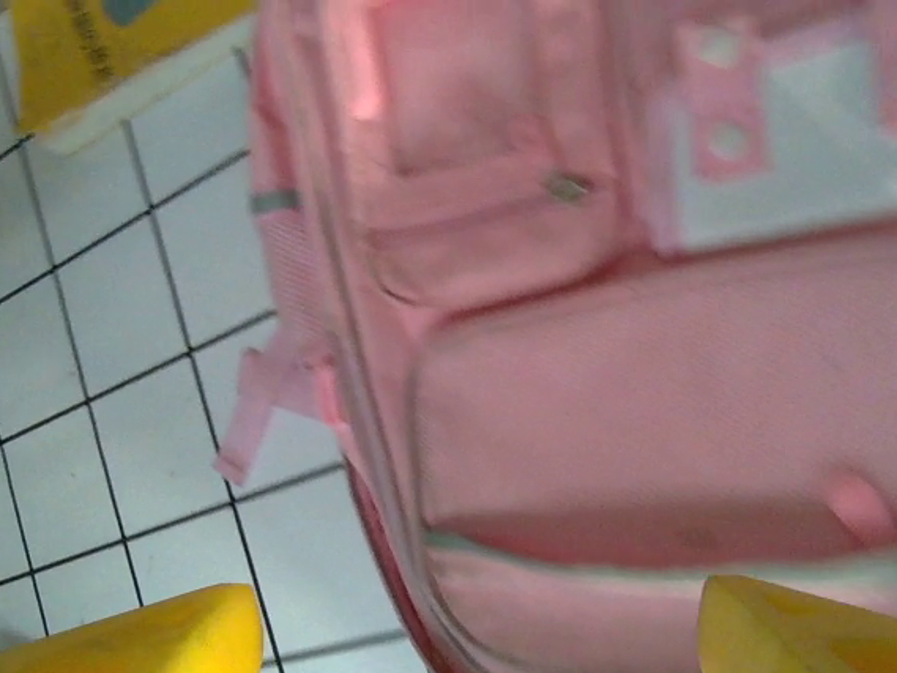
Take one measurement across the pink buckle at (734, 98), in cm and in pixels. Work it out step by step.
Actual size ≈ 2.5 cm
Opposite edges: (687, 104), (760, 95)
Size in the image = √((760 − 687)² + (104 − 95)²) = 74 px
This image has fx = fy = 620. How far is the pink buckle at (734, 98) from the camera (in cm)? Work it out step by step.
Depth = focal length × actual size / size in the image = 620 × 2.5 / 74 = 20.9 cm
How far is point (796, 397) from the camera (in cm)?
21.5
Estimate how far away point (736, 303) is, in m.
0.227
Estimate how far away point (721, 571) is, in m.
0.218
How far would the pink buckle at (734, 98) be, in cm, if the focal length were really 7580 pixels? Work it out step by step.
Depth = focal length × actual size / size in the image = 7580 × 2.5 / 74 = 256.1 cm
